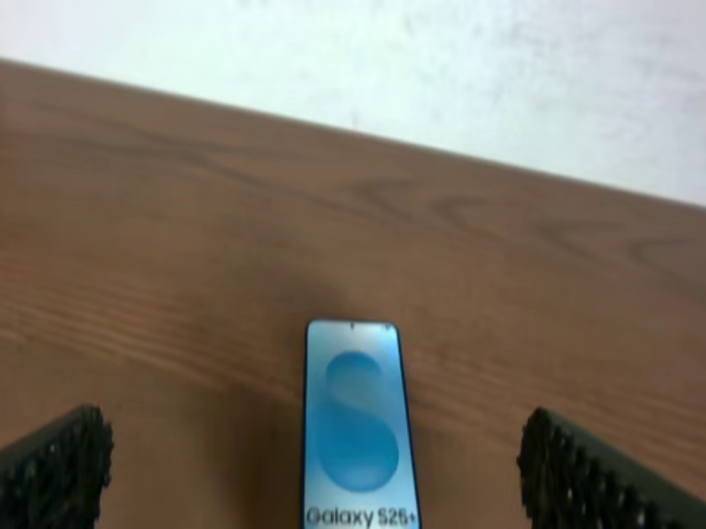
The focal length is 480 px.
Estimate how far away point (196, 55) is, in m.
0.54
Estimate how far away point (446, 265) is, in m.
0.45
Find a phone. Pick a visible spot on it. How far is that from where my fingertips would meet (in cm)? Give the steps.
Where the fingertips would meet: at (314, 434), depth ≈ 9.5 cm
Phone: at (361, 484), depth ≈ 30.5 cm
Ahead = object depth - fingertip depth = 30.5 - 9.5 = 21.0 cm
Right of the fingertips ≈ 2.8 cm
Down from the fingertips ≈ 10.7 cm
Straight-line distance = sqrt(ahead^2 + right^2 + down^2) = sqrt(21.0^2 + 2.8^2 + 10.7^2) = 23.7 cm
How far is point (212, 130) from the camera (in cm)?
54.3
